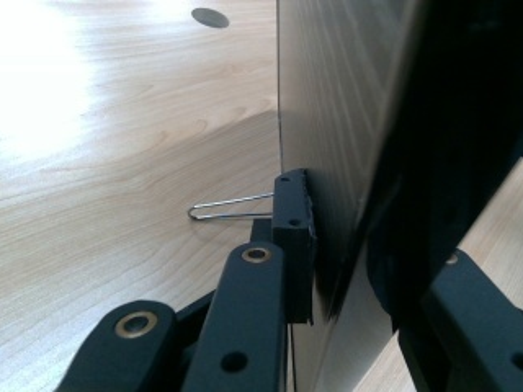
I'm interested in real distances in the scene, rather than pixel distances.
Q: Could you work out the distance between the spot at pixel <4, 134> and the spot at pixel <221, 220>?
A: They're about 16.7cm apart.
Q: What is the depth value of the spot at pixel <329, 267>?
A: Roughly 7.4cm.
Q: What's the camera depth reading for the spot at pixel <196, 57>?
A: The camera is 40.1cm from the spot at pixel <196, 57>.
